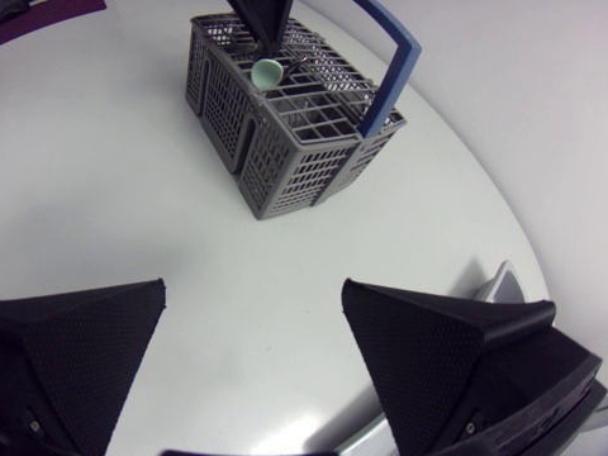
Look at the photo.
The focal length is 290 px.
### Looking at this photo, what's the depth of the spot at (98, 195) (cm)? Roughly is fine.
23 centimetres.

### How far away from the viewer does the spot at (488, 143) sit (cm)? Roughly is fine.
55 centimetres.

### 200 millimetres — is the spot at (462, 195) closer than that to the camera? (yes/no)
No.

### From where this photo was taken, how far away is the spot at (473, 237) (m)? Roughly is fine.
0.43 metres.

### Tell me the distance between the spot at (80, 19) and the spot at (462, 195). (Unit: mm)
857 millimetres.

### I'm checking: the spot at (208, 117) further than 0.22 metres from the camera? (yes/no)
Yes.

